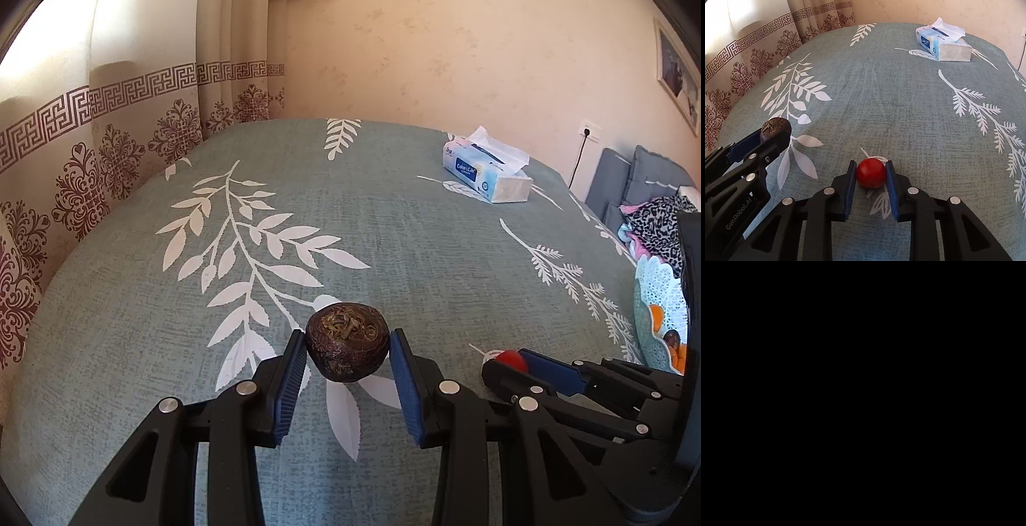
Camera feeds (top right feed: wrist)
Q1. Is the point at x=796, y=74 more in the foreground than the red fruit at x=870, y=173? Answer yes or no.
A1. no

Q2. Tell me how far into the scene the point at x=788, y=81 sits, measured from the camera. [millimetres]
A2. 271 mm

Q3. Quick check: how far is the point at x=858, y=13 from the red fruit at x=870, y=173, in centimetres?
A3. 113.9 cm

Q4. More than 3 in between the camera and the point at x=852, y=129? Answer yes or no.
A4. yes

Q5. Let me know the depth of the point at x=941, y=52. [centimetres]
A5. 21.1 cm

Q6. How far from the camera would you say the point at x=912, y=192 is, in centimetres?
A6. 7.4 cm

